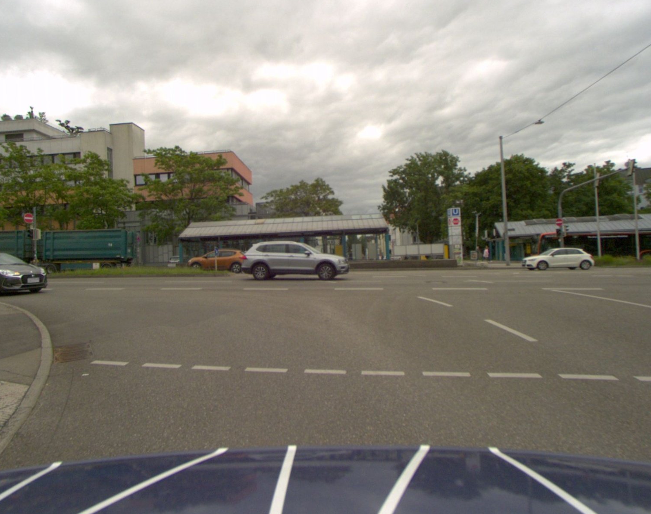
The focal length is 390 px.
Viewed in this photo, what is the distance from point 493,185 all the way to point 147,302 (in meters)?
63.9

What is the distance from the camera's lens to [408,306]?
9.19 metres

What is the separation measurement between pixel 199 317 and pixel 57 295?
7.81 meters

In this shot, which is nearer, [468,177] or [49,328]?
[49,328]

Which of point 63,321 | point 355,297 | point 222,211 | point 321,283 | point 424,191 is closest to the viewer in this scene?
point 63,321

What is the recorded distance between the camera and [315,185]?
43.7 metres

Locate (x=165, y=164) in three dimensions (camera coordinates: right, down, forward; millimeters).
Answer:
(-18577, -10631, 43586)

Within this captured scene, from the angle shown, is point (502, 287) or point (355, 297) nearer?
point (355, 297)

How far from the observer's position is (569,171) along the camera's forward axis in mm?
61338

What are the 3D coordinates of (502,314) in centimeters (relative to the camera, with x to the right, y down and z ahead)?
(344, 113, 807)

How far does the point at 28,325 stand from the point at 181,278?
474 inches

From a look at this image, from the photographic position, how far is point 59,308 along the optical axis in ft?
32.3

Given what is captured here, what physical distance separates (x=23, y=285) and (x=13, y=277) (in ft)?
1.58

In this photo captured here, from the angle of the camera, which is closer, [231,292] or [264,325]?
[264,325]

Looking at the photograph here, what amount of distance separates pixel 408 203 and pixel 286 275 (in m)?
68.0

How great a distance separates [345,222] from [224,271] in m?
16.3

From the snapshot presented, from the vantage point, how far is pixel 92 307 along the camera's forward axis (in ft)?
32.8

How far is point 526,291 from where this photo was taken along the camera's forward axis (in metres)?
11.4

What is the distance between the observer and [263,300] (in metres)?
11.0

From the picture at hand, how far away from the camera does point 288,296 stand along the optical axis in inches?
463

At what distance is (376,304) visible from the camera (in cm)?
957

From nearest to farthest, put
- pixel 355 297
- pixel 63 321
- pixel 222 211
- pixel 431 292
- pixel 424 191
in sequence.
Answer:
pixel 63 321
pixel 355 297
pixel 431 292
pixel 222 211
pixel 424 191

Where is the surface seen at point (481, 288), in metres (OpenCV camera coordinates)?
(4.76, 0.95, 12.63)
